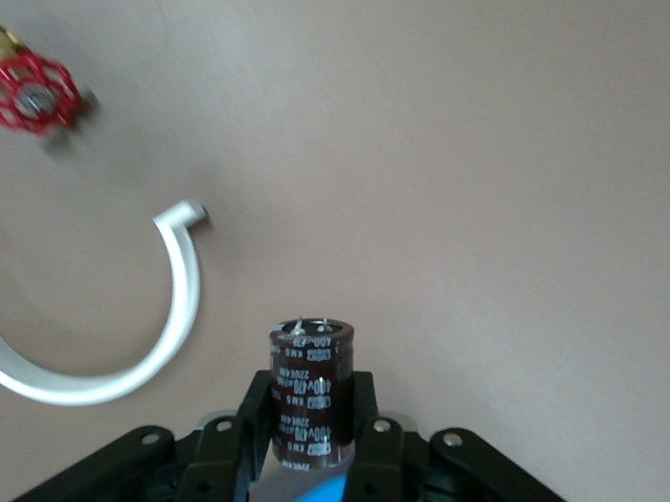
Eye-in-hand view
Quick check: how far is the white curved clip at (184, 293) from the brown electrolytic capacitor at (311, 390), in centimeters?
15.9 centimeters
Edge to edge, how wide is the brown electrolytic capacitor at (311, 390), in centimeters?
2.8 centimeters
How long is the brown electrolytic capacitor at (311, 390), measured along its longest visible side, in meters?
0.050 meters
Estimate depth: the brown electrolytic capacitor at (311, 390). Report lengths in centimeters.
13.3 centimeters
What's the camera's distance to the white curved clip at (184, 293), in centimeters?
26.2 centimeters
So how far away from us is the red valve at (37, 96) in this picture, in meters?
0.242 meters
